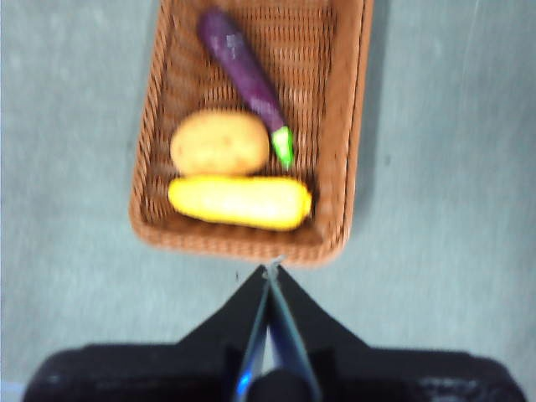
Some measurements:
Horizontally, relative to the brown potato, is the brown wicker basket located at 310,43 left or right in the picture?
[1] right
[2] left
[1] right
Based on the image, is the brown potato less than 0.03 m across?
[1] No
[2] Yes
[1] No
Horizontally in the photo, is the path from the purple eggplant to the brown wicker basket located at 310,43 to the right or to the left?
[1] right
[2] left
[1] right
